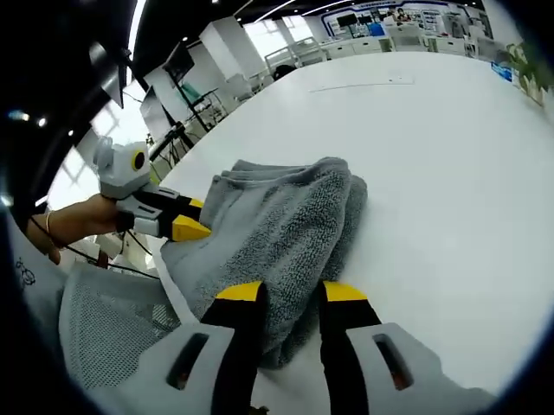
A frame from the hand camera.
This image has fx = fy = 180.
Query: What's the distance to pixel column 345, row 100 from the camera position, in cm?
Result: 33.0 cm.
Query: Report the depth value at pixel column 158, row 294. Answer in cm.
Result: Pixel column 158, row 294 sits about 20.4 cm away.
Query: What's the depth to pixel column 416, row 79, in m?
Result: Roughly 0.286 m.
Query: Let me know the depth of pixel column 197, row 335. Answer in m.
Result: Approximately 0.052 m.
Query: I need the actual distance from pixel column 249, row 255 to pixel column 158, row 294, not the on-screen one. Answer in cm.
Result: Looks like 21.3 cm.
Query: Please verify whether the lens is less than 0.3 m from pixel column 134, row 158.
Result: Yes
